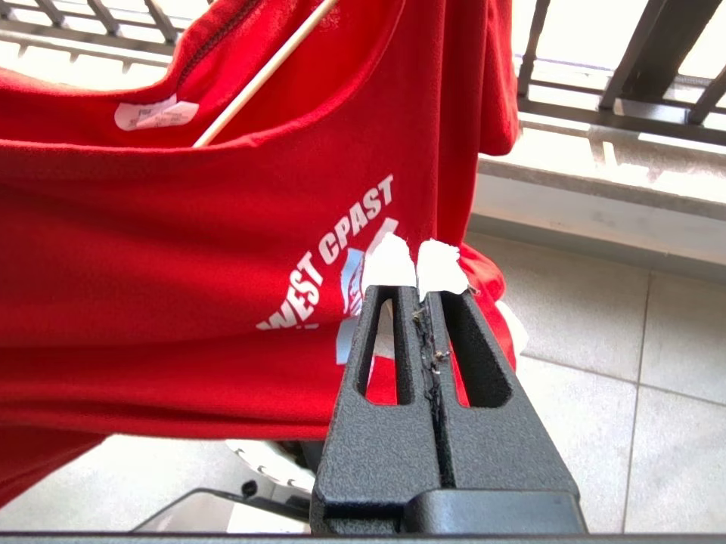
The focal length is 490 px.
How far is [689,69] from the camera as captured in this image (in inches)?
28.08

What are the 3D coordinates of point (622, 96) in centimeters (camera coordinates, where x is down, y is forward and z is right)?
(-26.7, 73.3, 39.4)

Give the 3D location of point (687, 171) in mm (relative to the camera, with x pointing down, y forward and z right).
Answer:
(-156, 746, 504)

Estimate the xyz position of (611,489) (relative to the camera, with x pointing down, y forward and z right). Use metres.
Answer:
(0.381, 0.843, 0.435)

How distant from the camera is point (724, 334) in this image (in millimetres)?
911

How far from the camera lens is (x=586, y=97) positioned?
75.7cm

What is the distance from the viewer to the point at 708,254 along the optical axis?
2.853 ft

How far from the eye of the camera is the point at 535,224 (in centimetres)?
96.2

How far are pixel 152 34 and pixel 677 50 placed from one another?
883 millimetres

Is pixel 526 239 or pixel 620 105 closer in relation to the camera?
pixel 620 105

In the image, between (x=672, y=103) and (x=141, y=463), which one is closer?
(x=672, y=103)

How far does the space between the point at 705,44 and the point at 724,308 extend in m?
0.511

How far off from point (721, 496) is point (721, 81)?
0.676 metres

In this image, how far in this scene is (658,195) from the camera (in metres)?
0.747

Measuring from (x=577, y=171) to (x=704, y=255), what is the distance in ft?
1.084

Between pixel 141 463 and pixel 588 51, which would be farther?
pixel 141 463

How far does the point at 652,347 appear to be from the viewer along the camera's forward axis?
922 mm

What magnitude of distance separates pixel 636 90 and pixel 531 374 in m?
0.526

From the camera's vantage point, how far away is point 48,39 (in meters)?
1.004

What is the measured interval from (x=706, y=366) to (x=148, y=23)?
1.234 meters

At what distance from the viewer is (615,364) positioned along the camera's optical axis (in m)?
0.921
